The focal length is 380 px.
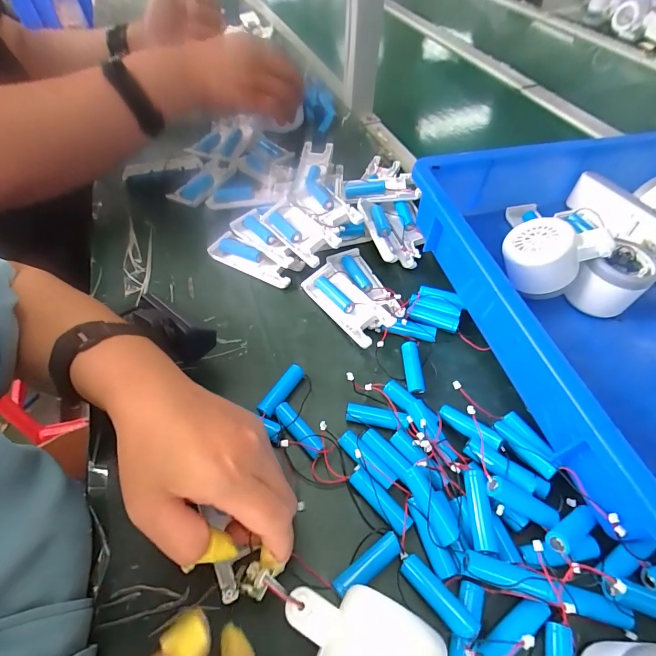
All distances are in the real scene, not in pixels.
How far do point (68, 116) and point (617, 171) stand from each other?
633mm

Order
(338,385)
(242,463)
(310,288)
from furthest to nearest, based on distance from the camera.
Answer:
(310,288) > (338,385) > (242,463)

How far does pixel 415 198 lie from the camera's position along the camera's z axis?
445mm

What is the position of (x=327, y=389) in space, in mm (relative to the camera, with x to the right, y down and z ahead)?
(-1, 53, 326)

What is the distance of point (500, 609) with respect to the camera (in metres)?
0.23

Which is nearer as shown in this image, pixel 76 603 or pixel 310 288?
pixel 76 603

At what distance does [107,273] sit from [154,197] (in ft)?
0.40

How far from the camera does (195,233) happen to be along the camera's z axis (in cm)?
43.8

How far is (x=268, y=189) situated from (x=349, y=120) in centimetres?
22.6

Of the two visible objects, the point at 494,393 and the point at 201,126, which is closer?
the point at 494,393

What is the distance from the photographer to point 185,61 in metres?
0.46

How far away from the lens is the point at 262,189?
471 millimetres

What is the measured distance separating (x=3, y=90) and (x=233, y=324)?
1.060 ft

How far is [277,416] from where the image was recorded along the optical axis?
0.997ft

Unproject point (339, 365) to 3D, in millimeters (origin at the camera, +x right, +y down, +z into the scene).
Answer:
(11, 34, 341)

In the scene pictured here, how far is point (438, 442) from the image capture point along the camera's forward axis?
277 millimetres

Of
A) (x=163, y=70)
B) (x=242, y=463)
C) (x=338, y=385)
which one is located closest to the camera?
(x=242, y=463)

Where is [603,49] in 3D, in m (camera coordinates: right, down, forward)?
(0.657, -0.664, 0.899)

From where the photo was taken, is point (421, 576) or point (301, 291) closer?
point (421, 576)

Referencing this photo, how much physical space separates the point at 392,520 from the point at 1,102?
1.746 ft

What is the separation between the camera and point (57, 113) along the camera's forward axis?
0.41 metres

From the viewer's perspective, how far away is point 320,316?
0.38 metres

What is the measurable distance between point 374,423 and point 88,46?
2.552 feet
